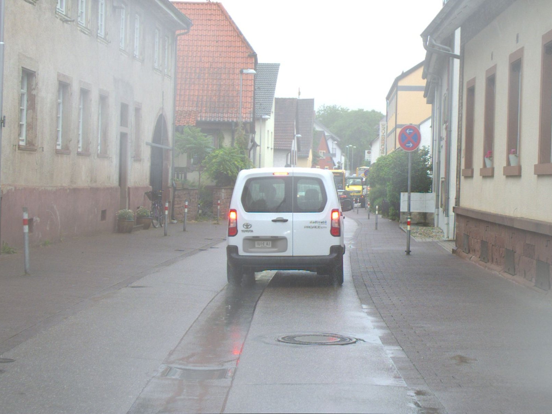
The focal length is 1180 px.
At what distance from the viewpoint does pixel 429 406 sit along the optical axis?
8370mm

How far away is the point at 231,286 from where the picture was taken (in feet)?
56.8

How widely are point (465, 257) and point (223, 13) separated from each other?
110ft

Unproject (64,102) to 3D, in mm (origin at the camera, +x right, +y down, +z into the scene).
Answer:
(-4524, -2211, 25275)

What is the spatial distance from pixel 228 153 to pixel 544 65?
32.3m

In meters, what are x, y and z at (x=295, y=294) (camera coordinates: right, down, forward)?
(0.28, 1.21, 16.51)

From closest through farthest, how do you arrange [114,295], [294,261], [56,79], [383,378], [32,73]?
[383,378] → [114,295] → [294,261] → [32,73] → [56,79]

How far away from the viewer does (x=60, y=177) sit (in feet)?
82.5

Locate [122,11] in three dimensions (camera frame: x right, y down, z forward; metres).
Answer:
(-4.06, -5.13, 31.27)

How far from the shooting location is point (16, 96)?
2188 centimetres

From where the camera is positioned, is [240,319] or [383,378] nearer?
[383,378]

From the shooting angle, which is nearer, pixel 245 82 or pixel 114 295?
pixel 114 295

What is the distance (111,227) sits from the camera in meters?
30.2

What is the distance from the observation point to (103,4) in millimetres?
29001

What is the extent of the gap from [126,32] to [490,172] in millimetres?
12603

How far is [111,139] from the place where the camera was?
3086 cm

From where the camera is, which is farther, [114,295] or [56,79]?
[56,79]

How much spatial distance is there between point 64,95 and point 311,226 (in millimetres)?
9897

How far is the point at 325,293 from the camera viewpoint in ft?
56.3

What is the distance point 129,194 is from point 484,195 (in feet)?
37.8

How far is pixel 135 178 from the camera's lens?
111 ft

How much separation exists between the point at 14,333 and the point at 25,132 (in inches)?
469

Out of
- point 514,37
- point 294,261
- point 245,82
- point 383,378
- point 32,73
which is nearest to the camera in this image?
point 383,378
